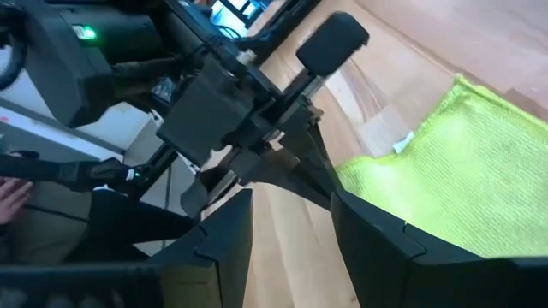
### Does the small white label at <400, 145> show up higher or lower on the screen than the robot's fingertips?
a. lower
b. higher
b

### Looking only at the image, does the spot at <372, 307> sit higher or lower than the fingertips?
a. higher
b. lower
b

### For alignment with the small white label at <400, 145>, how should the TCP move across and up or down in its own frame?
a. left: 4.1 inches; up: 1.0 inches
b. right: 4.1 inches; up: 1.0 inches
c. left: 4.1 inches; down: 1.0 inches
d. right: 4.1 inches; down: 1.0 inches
d

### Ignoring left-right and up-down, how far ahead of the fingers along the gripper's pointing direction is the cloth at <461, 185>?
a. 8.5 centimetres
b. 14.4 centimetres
a

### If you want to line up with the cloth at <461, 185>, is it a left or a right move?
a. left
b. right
b

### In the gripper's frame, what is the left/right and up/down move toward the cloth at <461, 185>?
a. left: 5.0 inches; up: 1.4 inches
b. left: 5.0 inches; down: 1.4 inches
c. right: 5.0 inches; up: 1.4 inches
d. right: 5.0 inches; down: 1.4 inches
d

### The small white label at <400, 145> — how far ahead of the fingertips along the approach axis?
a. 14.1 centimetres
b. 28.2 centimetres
a

